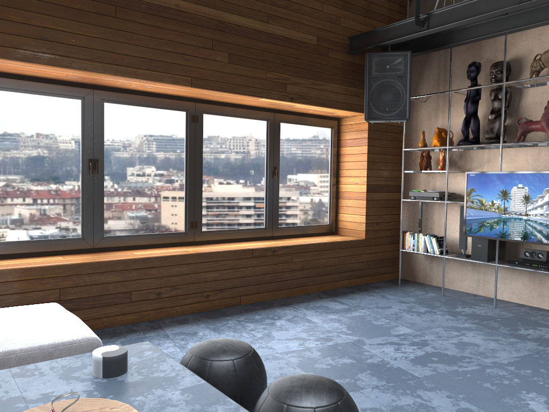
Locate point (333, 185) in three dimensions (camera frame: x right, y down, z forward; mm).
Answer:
(711, -232, 5757)

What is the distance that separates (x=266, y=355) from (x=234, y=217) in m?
1.99

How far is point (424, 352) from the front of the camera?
330 cm

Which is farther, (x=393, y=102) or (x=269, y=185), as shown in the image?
(x=269, y=185)

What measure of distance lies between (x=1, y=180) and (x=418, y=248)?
410 centimetres

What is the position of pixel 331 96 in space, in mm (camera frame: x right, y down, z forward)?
(600, -1148, 5047)

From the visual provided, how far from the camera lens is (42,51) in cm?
335

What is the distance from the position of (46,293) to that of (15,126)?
132 cm

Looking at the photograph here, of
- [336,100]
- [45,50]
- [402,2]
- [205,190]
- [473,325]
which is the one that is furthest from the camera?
[402,2]

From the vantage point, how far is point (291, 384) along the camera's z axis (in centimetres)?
166

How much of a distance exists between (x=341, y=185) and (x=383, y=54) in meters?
1.63

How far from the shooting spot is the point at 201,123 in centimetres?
465

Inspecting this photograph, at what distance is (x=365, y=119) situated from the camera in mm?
4888

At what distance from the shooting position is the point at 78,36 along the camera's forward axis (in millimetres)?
3485

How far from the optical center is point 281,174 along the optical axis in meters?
5.29

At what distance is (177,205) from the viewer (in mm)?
4543

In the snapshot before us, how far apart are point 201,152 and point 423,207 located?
107 inches

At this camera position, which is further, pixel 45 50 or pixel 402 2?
pixel 402 2

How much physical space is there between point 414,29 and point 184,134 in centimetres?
240

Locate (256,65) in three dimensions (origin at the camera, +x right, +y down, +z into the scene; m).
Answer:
(-0.17, -1.31, 4.45)

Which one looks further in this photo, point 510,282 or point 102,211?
point 510,282

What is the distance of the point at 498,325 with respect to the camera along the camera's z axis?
3.96 m

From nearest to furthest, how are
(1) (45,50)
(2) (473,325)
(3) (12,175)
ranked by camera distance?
1. (1) (45,50)
2. (3) (12,175)
3. (2) (473,325)
